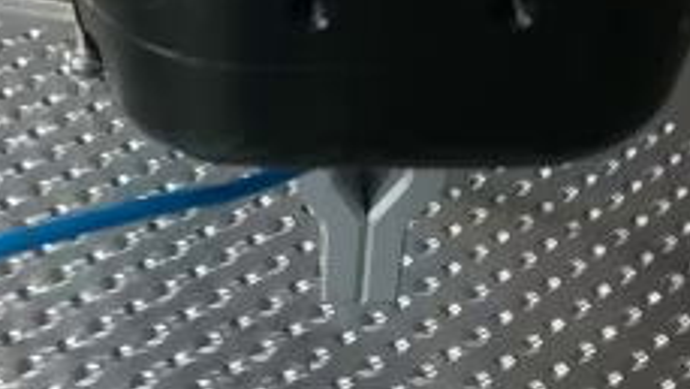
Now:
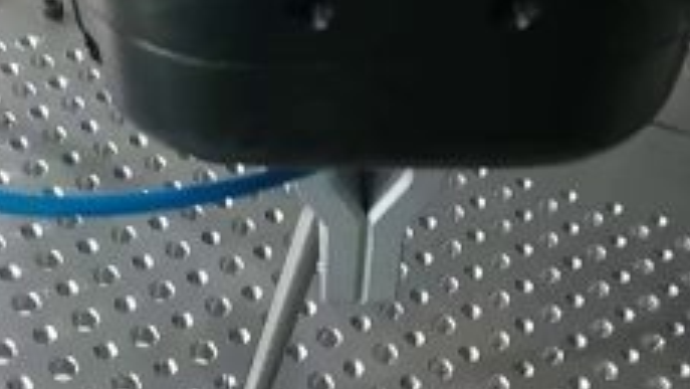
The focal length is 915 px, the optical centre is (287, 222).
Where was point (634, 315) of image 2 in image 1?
out of view
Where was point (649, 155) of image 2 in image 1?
out of view
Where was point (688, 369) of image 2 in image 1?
out of view
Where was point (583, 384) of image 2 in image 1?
out of view
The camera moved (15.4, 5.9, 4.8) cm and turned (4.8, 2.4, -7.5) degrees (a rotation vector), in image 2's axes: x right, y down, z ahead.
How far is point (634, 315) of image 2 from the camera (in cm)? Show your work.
Same point in image 1: out of view, so can't triangulate
Depth ~ 35.2 cm
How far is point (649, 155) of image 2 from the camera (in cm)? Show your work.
Same point in image 1: out of view, so can't triangulate
Depth ~ 42.6 cm
